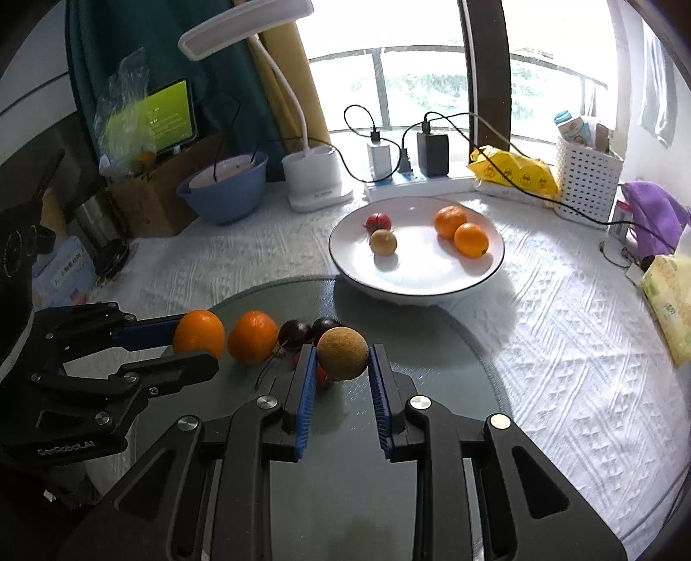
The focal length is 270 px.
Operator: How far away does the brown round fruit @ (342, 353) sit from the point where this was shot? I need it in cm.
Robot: ~11.5 cm
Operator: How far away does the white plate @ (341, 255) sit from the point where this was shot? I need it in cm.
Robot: ~26.4 cm
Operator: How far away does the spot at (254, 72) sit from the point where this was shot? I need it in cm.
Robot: ~32.9 cm
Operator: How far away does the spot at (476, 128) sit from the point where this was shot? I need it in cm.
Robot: ~37.3 cm
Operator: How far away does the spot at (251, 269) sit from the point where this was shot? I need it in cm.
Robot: ~31.2 cm
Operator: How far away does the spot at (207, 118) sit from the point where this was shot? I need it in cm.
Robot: ~45.9 cm
